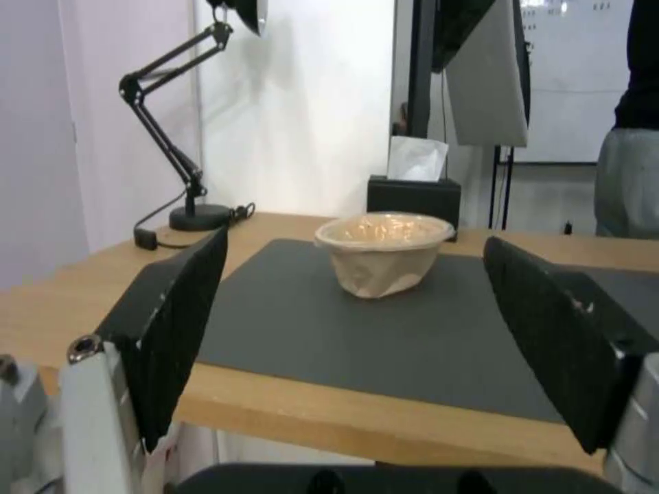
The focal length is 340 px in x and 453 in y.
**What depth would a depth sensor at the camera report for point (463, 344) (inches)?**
around 14.8 inches

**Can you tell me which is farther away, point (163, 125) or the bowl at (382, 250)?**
point (163, 125)

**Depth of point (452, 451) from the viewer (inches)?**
around 10.2 inches

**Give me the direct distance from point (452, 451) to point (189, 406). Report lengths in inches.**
around 9.1 inches

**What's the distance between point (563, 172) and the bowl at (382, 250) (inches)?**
around 114.6 inches

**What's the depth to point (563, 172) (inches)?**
around 104.0 inches

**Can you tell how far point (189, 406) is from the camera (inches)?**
around 12.1 inches

